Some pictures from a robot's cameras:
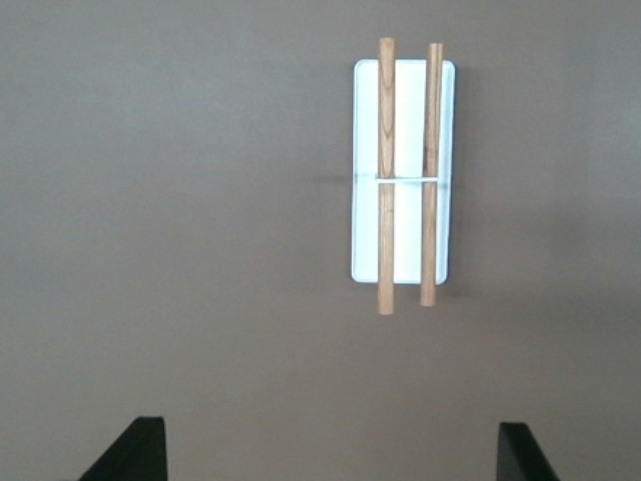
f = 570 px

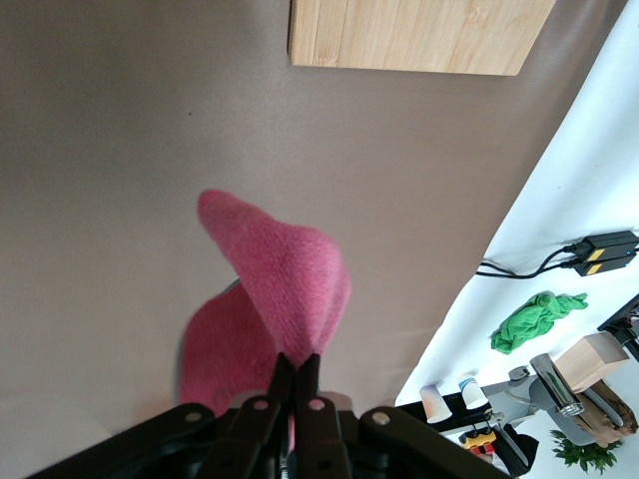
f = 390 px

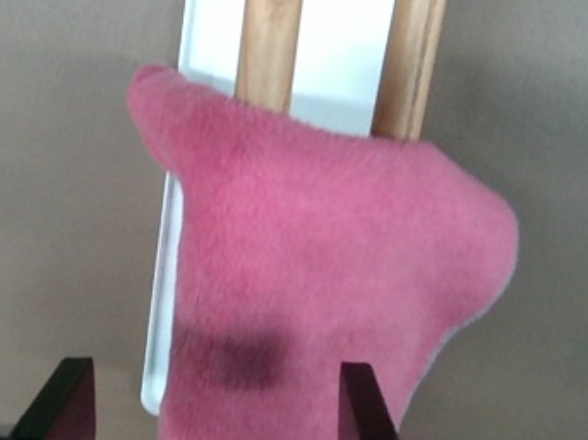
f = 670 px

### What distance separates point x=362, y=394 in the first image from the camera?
26.1 in

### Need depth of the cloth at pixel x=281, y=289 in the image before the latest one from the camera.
5.7 in

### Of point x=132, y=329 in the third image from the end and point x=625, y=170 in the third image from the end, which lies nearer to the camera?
Point x=625, y=170 in the third image from the end

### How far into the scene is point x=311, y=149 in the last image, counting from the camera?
6.6 in

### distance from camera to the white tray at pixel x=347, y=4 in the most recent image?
11.3 in

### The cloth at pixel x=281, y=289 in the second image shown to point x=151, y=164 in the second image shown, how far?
11.8 in

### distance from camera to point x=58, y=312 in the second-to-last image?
19.5 in

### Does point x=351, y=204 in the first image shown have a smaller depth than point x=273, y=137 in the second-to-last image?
Nope

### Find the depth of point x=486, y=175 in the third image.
12.3 in

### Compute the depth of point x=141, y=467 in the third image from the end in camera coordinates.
5.5 in

